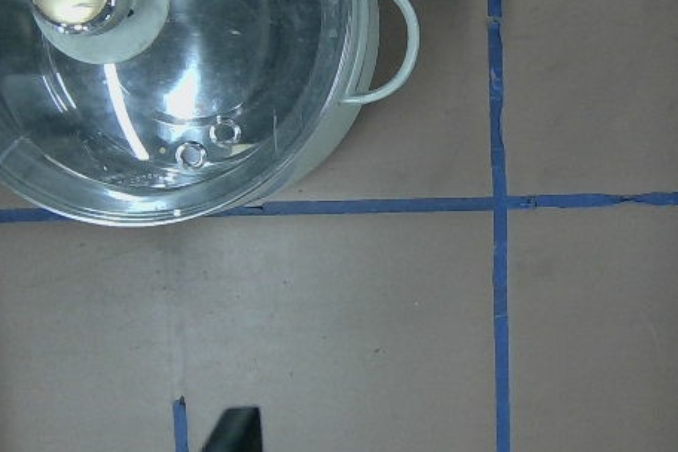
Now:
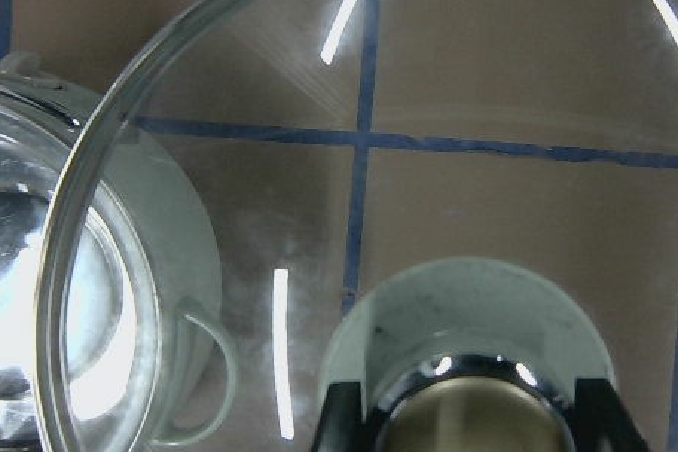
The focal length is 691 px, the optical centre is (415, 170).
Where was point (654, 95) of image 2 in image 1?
out of view
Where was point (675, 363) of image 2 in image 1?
out of view
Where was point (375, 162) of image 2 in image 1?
out of view
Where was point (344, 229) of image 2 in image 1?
out of view
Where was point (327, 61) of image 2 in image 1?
out of view
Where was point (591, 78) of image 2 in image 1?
out of view
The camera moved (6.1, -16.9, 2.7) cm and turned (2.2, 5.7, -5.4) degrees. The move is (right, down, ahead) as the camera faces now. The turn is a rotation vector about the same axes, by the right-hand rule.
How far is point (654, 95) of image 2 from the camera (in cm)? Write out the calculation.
Same point in image 1: out of view, so can't triangulate
Depth ≈ 44.1 cm
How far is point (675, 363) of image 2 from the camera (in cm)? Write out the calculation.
Same point in image 1: out of view, so can't triangulate
Depth ≈ 48.8 cm
